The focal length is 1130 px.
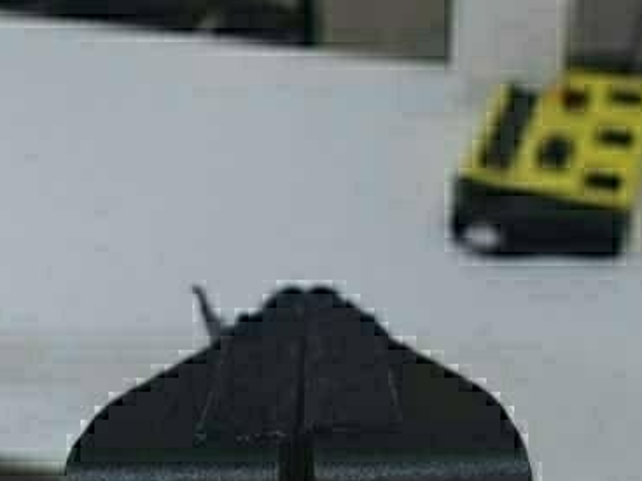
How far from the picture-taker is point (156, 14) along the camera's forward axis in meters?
1.658

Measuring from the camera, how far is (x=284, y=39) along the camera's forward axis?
5.292ft

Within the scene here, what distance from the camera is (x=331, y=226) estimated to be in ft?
2.336

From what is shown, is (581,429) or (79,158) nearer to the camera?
(581,429)

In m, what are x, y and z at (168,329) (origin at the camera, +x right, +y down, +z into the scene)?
(-0.086, 0.051, 0.639)

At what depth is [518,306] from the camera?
65.1cm

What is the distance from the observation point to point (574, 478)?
55.0 centimetres

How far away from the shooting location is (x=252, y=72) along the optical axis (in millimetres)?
869

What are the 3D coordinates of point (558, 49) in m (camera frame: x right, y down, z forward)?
(0.166, -0.133, 0.783)

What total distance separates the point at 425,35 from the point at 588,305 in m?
2.059

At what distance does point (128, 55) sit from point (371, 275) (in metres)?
0.329

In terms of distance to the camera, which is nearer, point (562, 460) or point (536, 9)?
point (562, 460)

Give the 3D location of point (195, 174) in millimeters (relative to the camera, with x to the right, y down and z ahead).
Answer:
(-84, -45, 760)

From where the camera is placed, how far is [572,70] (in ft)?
2.670

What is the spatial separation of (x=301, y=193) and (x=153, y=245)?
0.105 metres

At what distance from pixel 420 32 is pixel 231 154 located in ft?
6.389

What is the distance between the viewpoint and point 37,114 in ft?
2.702

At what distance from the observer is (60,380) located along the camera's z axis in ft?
1.998

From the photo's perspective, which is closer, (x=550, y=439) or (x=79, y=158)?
(x=550, y=439)

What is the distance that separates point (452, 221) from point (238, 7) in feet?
3.471

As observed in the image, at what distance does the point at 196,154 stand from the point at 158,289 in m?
0.142
